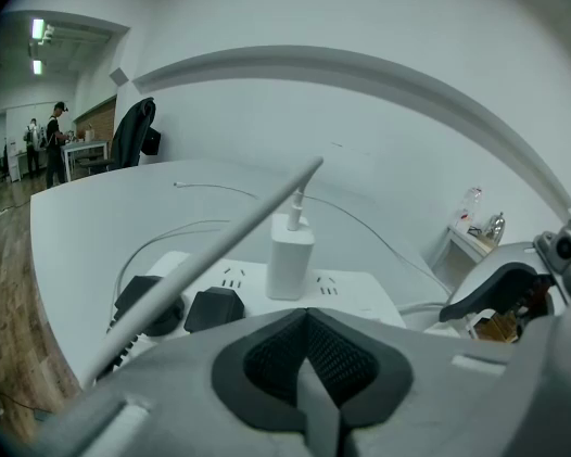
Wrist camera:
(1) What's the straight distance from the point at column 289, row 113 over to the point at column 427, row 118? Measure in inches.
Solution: 33.6 in
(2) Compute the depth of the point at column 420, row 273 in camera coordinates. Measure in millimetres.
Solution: 259 mm
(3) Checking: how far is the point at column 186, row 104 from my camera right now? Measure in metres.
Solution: 1.190 m
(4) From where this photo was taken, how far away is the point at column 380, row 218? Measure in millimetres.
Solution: 521 mm
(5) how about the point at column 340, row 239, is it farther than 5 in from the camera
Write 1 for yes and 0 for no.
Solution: 1
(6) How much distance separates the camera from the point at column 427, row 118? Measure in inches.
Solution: 25.2 in
